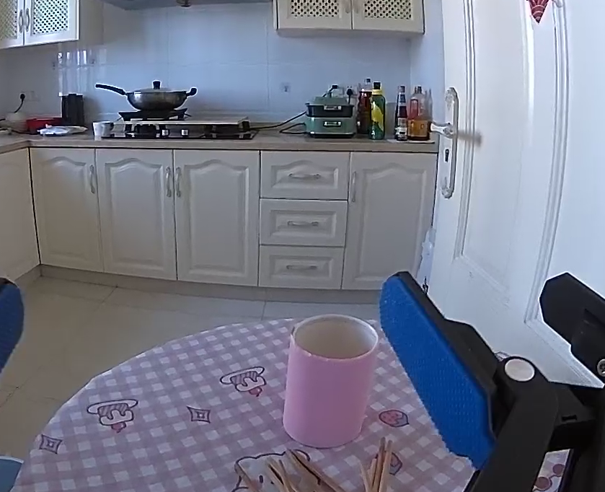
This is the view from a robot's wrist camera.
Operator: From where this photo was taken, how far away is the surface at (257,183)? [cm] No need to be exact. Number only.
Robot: 198
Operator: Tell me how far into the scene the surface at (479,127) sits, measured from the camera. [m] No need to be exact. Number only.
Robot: 0.86
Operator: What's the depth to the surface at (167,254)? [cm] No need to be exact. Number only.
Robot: 211
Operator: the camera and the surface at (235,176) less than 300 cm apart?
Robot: Yep
